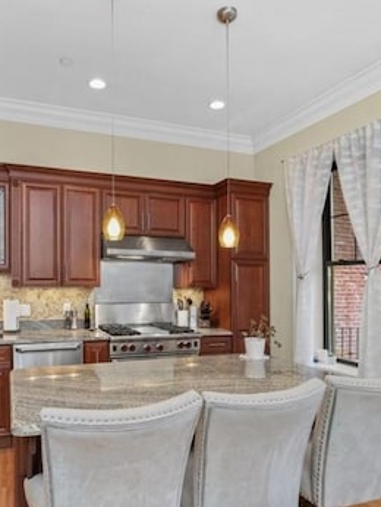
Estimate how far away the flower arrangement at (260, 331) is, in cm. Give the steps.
Edge pixels: (241, 331), (276, 331)
True span: about 23.2 cm
Span in pixels = 276 - 241 = 35 px
Focal length: about 420 px
Distance = focal length * true span / span in pixels = 420 * 23.2 / 35 = 278.4 cm
